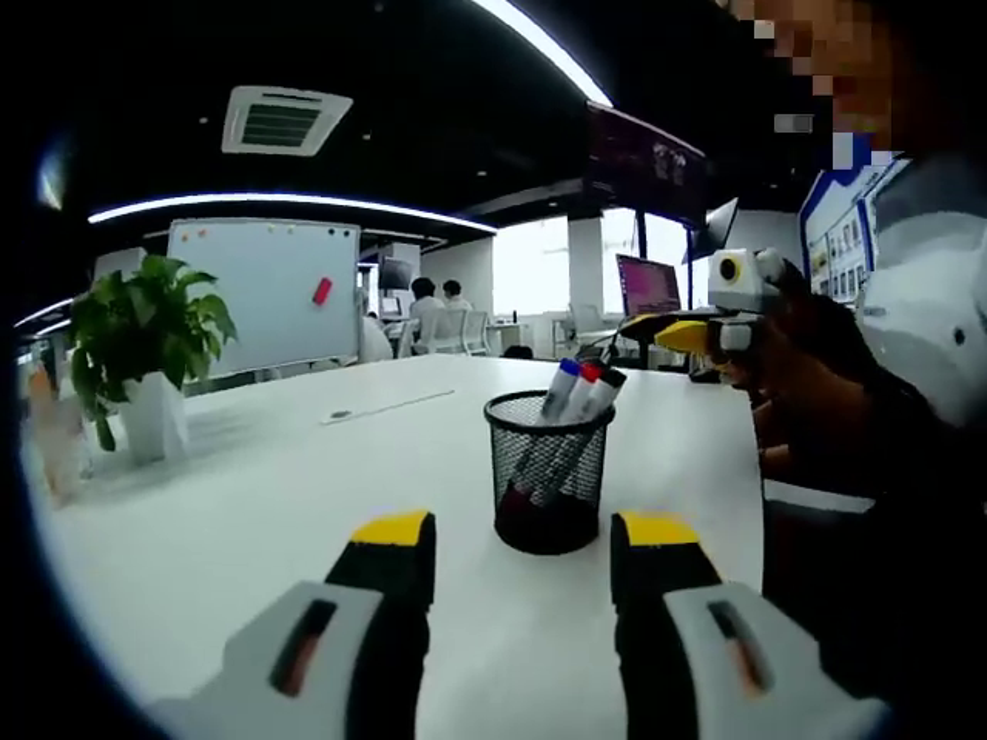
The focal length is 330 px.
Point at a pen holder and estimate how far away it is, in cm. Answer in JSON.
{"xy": [546, 466], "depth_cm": 19.0}
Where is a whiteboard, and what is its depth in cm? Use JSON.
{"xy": [269, 265], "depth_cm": 95.4}
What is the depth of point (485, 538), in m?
0.223
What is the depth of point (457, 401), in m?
0.621
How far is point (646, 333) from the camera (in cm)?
27.8
